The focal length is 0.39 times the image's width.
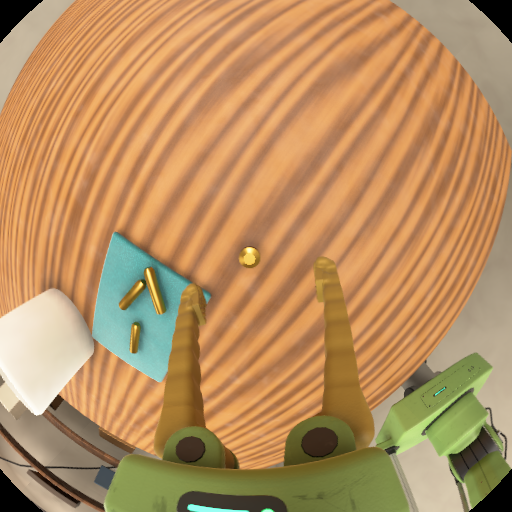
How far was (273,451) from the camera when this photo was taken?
15.97 inches

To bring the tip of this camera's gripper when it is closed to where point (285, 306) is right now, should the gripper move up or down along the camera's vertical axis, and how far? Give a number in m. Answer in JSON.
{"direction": "down", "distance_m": 0.046}

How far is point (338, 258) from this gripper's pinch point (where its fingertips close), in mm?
134

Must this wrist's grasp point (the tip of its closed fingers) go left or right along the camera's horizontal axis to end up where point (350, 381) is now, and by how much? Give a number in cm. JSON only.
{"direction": "right", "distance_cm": 2.9}

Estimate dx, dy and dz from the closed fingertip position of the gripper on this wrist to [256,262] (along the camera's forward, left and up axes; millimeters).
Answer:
(69, 1, 16)

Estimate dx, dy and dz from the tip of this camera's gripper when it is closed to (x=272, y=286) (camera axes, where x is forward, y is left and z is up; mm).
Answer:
(88, -20, -16)

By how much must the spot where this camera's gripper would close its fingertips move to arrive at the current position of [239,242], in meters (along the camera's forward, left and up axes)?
(0.073, 0.022, 0.040)

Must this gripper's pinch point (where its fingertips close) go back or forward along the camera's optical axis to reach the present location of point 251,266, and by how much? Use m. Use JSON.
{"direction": "forward", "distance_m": 0.071}

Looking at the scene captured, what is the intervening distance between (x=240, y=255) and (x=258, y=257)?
0.022m

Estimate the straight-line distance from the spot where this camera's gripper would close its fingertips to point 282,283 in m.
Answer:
0.093

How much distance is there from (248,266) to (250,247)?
2.3cm

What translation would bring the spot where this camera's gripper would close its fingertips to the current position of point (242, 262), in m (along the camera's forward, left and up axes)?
(0.070, 0.018, 0.016)

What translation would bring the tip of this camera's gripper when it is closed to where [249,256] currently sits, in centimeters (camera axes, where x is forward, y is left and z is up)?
(6.4, 1.0, 2.3)

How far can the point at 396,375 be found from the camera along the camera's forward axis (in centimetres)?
32.0

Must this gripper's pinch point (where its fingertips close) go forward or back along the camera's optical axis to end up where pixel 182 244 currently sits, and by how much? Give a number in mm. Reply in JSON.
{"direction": "forward", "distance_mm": 74}

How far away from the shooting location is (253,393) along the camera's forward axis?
0.317m

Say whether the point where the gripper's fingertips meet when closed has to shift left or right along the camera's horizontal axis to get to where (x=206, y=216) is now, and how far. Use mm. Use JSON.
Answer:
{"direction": "left", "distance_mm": 62}

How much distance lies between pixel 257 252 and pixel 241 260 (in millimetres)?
22

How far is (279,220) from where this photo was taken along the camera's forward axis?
0.781 ft

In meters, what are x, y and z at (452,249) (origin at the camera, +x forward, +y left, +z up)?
(0.246, -0.366, 0.012)
